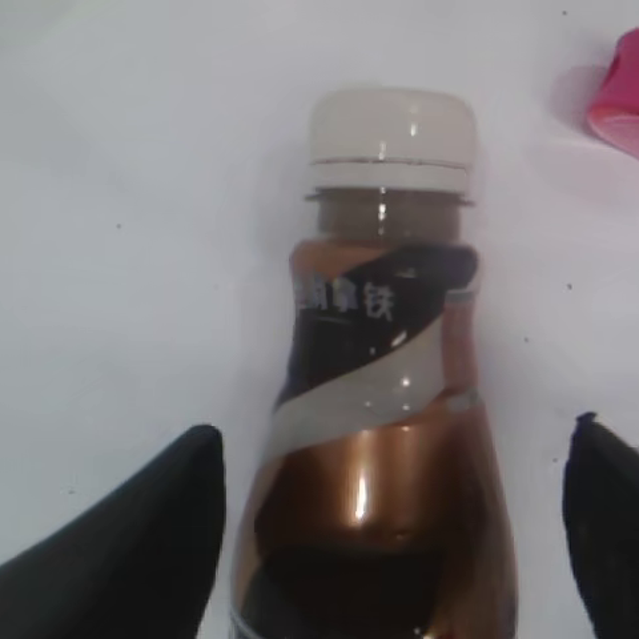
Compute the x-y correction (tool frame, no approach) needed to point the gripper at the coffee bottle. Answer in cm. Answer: left: 0.3 centimetres, down: 0.4 centimetres
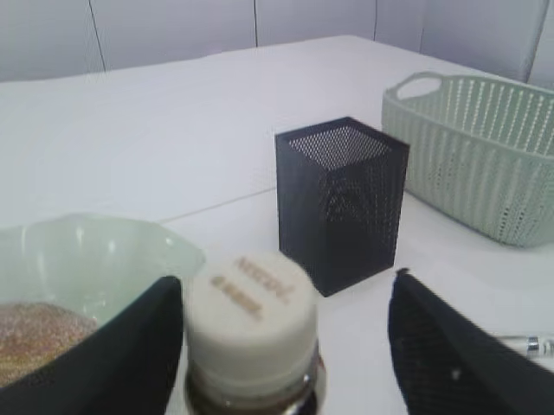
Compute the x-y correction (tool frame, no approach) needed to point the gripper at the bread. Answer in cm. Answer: left: 12.7 centimetres, down: 7.4 centimetres
